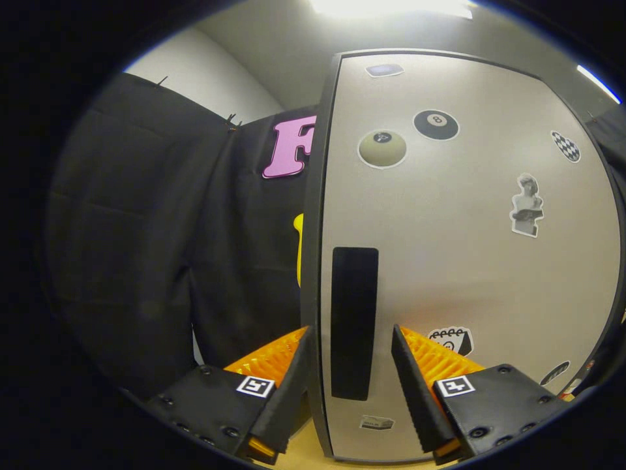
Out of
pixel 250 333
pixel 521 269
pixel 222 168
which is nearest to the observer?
pixel 521 269

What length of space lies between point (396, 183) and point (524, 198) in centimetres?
12.0

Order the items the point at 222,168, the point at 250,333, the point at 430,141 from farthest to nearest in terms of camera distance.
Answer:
the point at 222,168
the point at 250,333
the point at 430,141

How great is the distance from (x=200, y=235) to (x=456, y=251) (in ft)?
3.407

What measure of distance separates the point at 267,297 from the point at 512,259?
0.725m

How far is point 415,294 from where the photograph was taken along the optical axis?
138 millimetres

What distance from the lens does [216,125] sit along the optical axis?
3.558 feet

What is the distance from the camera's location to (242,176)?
91.1cm

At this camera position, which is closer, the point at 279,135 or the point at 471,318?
the point at 471,318

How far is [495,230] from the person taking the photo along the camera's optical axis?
0.401ft

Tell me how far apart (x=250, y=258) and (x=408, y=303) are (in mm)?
716

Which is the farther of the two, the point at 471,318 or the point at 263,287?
the point at 263,287

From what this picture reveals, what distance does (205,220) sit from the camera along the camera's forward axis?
0.943 metres

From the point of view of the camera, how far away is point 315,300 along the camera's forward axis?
0.521 ft

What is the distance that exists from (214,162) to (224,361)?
1.129m

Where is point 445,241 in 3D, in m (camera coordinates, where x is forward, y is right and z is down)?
(0.137, 0.098, 0.005)

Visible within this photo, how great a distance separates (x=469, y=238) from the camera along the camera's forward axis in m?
0.130

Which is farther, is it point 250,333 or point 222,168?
point 222,168

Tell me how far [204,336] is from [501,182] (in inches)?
44.91

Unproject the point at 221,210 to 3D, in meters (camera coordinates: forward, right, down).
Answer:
(0.897, -0.416, -0.126)

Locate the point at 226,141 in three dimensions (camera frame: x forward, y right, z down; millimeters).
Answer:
(1083, -541, -619)

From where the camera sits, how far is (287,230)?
0.738 meters

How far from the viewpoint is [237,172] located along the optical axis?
93.5 centimetres
